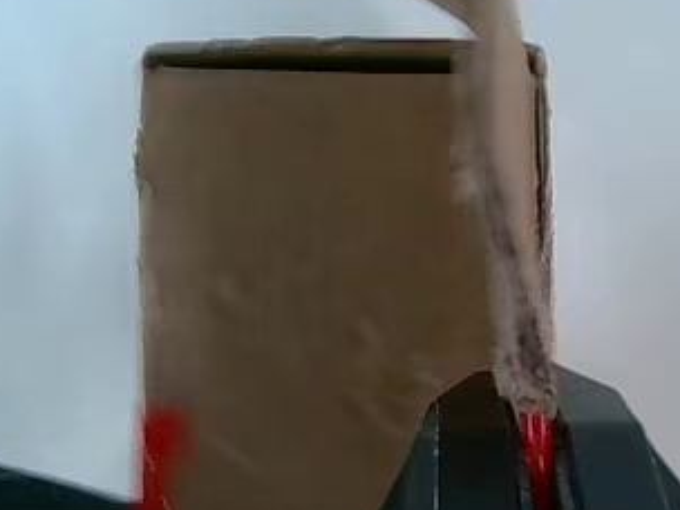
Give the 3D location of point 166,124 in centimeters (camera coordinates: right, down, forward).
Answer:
(-2.3, -1.7, 12.4)

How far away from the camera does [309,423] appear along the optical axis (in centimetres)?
11.8

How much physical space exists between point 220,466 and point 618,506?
71mm

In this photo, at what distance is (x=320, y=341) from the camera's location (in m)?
0.118

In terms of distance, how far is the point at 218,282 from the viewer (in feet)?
0.403

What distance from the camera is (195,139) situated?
123 millimetres

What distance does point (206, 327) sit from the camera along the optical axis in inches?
4.85

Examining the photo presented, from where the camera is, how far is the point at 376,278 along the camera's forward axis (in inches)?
4.58

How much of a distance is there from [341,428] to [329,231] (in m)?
0.026

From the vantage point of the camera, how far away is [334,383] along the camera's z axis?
117 mm

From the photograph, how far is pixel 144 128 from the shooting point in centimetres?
12.5

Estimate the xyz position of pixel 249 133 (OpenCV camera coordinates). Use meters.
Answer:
(-0.012, -0.016, 0.121)

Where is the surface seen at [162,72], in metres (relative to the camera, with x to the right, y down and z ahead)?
(-0.023, -0.024, 0.126)

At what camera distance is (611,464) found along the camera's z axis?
6.6 centimetres

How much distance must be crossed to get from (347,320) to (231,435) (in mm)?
23
